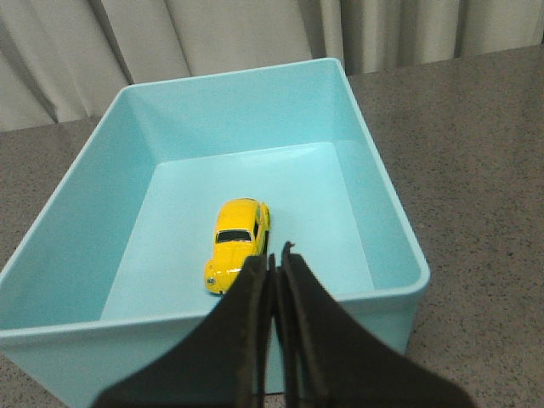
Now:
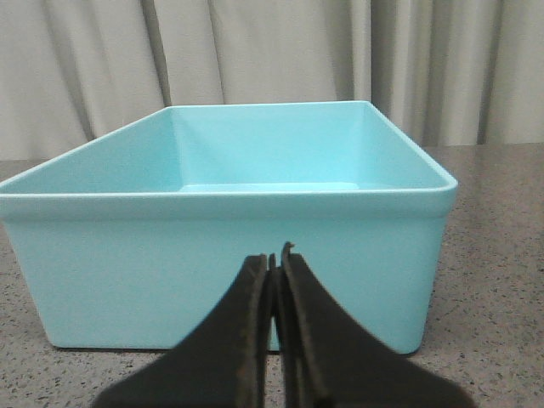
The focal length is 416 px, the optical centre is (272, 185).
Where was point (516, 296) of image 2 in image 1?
[485, 292]
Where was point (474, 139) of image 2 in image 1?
[451, 50]
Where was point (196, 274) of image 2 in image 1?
hidden
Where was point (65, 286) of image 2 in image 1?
[74, 381]
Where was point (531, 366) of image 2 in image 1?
[495, 382]
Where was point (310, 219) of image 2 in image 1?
hidden
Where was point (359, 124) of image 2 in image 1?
[330, 83]
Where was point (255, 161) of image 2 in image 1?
[226, 130]
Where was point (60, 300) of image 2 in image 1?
[73, 388]
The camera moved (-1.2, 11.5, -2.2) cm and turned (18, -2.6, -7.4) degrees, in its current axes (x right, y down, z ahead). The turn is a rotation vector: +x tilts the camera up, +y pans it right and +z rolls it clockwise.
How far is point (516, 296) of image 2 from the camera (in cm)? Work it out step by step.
Match in image 1: (485, 292)
Lens distortion: small
Corrected for the turn = (485, 292) rotated by (-18, 2.6, 7.4) degrees = (519, 490)
Parallax in y = 490 - 296 = 194 px
Pixels from centre = 490 - 185 = 305 px
Depth = (focal length * move down - pixels from centre * move ahead) / parallax = (416 * 11.5 - 305 * (-2.2)) / 194 = (4784 - (-671)) / 194 = 5455 / 194 = 28.1 cm
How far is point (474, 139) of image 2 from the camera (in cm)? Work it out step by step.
Match in image 1: (451, 50)
Lens distortion: small
Corrected for the turn = (451, 50) rotated by (-18, 2.6, 7.4) degrees = (473, 208)
Parallax in y = 208 - 139 = 69 px
Pixels from centre = 208 - 185 = 23 px
Depth = (focal length * move down - pixels from centre * move ahead) / parallax = (416 * 11.5 - 23 * (-2.2)) / 69 = (4784 - (-50.6)) / 69 = 4834.6 / 69 = 70.1 cm
